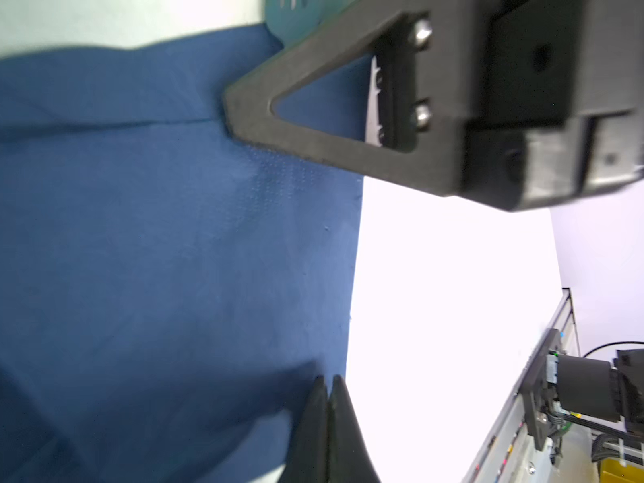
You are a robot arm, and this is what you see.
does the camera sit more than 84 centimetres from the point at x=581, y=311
no
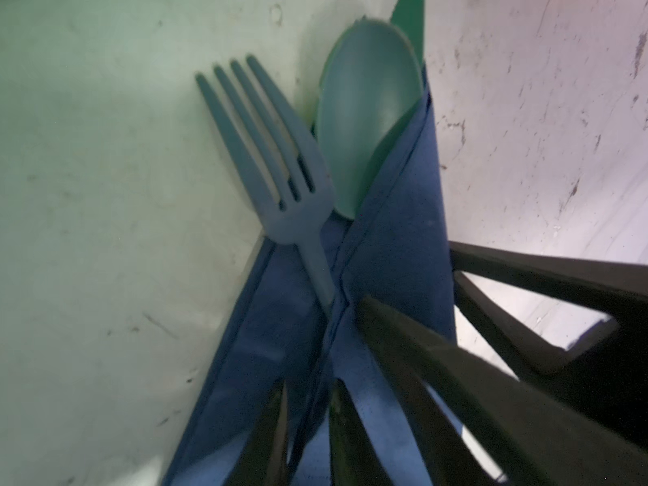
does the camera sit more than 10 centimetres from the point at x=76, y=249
no
